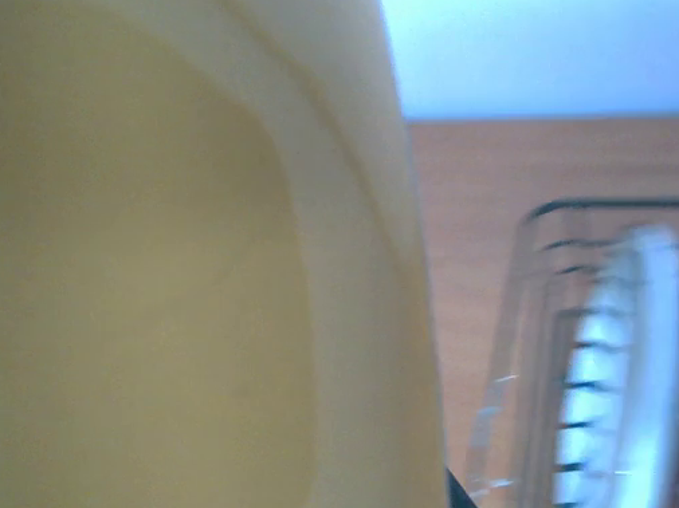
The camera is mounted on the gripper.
Q1. Say the depth of the spot at pixel (670,389). Round it. Tell me briefly.
A1. Close to 20 cm.

Q2. How far from the camera would you say the spot at pixel (615,107) is? Round it. Tell me briefly.
A2. Approximately 53 cm.

Q3. I'd like the distance from the camera to the spot at pixel (605,215). Round it. Tell me briefly.
A3. Close to 47 cm.

Q4. What is the depth separation between the spot at pixel (635,173) and the spot at pixel (430,67), the farther of the two? Round it. Answer in a sentence.
A4. The gap is 9 cm.

Q5. what is distance of the spot at pixel (473,308) to the camera
Round it. Answer in a sentence.
A5. It's roughly 47 cm from the lens.

